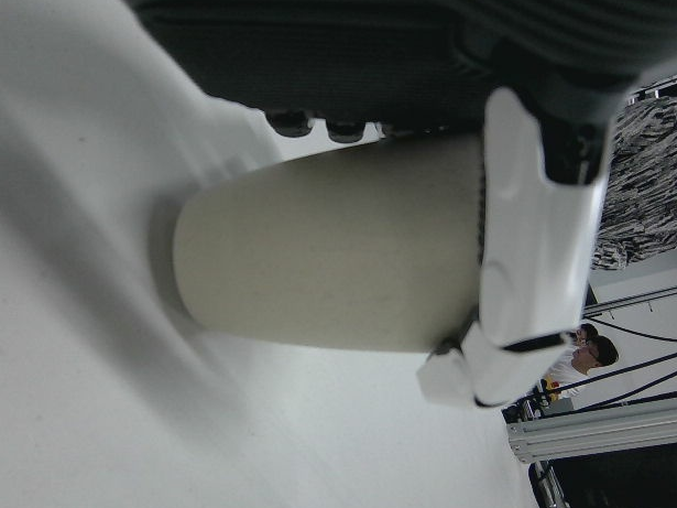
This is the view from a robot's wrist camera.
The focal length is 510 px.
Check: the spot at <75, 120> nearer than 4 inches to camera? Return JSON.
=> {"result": false}
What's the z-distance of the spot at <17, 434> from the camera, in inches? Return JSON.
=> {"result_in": 4.8}
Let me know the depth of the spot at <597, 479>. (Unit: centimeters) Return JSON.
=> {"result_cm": 112.9}
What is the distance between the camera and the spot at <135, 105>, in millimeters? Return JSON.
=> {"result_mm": 193}
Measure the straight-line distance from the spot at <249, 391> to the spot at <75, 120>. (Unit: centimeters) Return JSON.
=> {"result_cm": 12.0}
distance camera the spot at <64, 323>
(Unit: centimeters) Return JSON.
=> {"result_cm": 14.1}
